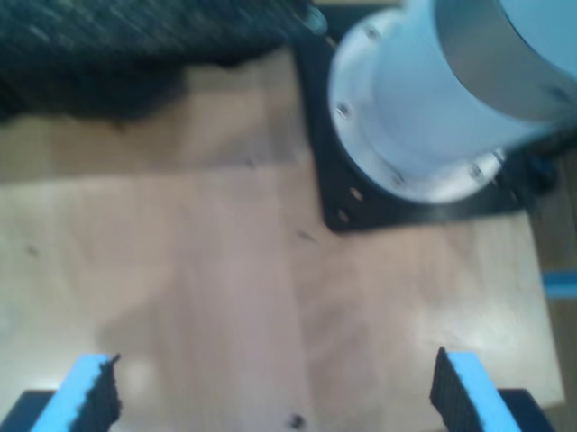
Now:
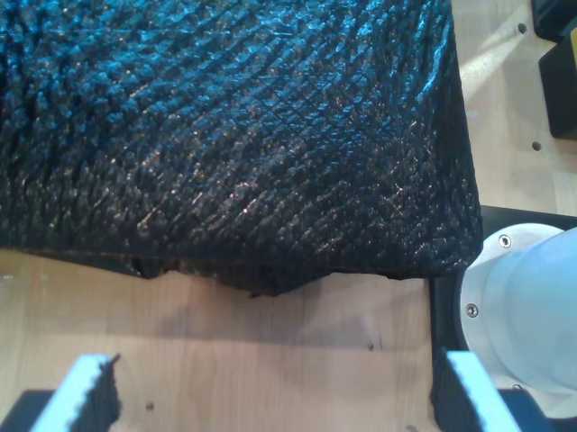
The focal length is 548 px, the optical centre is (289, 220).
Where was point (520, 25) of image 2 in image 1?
out of view
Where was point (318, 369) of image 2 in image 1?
[199, 193]
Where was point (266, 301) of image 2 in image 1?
[133, 135]
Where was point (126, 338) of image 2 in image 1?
out of view
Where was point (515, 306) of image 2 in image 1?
[379, 94]
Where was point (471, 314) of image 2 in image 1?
[346, 115]
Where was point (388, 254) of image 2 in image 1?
[206, 36]
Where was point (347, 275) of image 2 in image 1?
[217, 98]
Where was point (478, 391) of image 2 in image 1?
on the gripper
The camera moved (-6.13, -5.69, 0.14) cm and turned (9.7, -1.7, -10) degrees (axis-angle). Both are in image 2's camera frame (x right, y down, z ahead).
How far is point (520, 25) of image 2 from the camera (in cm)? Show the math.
In image 1: out of view, so can't triangulate
Depth by eye: about 42.4 cm
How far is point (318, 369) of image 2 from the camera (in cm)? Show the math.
In image 1: (199, 193)
Lens distortion: small
Without the rotation = (199, 193) rotated by (-9.7, 1.7, 10) degrees = (213, 272)
Shift in x = 213 - 318 = -105 px
Pixels from centre = 213 - 289 = -76 px
Depth = (focal length * move right - pixels from centre * move ahead) / shift = (548 * (-6.13) - (-76) * 0.14) / (-105) = (-3359.24 - (-10.64)) / (-105) = -3348.6 / (-105) = 31.9 cm
